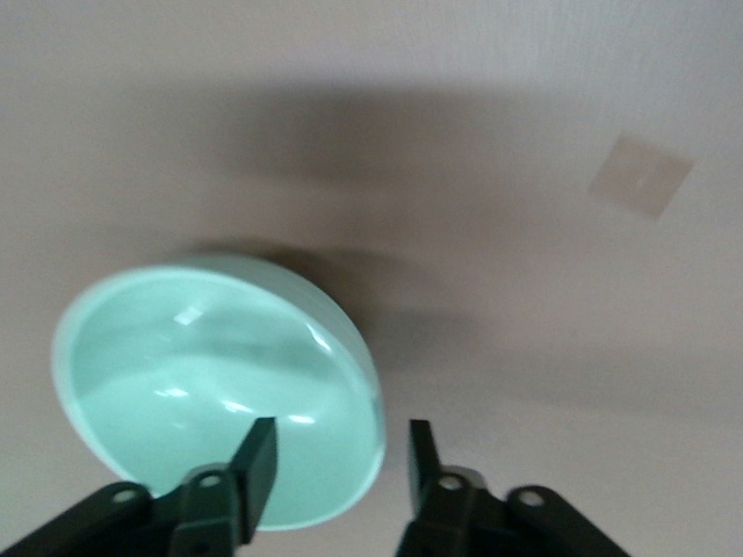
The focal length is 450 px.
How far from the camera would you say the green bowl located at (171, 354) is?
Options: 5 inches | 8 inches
8 inches
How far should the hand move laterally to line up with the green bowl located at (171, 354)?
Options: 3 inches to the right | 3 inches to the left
3 inches to the left
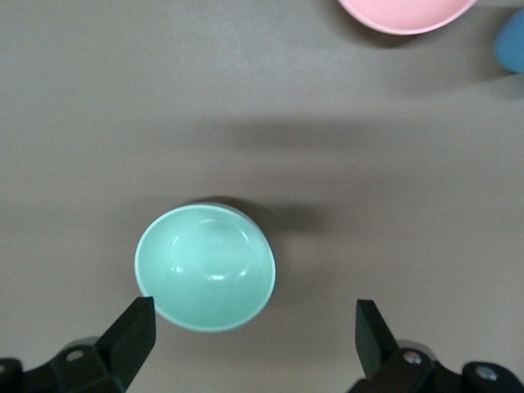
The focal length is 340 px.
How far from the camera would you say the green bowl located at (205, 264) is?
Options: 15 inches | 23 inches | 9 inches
15 inches
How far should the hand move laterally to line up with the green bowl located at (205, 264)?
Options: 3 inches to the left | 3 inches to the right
3 inches to the left
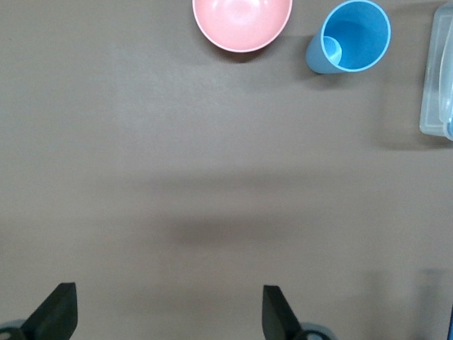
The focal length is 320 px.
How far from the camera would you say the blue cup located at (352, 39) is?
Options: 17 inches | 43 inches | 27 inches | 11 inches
17 inches
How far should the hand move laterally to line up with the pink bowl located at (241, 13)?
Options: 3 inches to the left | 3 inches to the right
3 inches to the right
